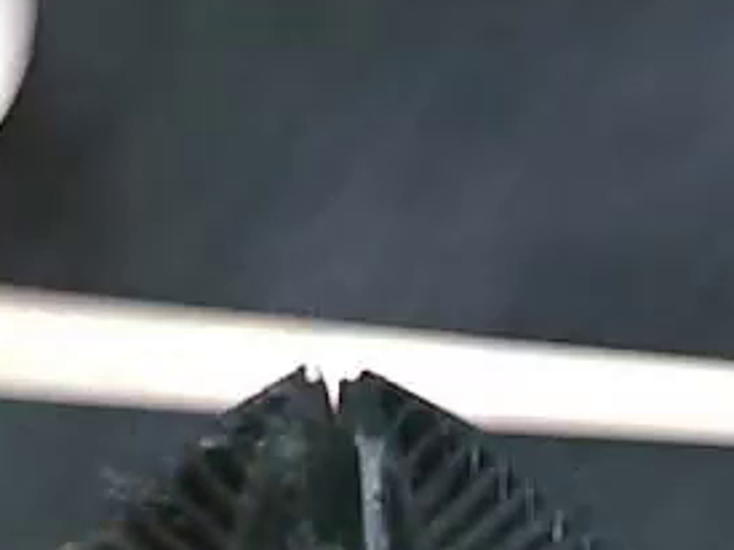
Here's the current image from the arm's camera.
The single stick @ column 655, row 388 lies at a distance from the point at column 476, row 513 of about 6.5cm.
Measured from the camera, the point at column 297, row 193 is 16.1cm away.
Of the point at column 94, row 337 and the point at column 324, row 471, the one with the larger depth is the point at column 94, row 337.
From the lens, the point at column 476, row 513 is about 10.8cm away.
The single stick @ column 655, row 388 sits 16.5cm from the camera.
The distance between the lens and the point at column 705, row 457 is 16.6cm.
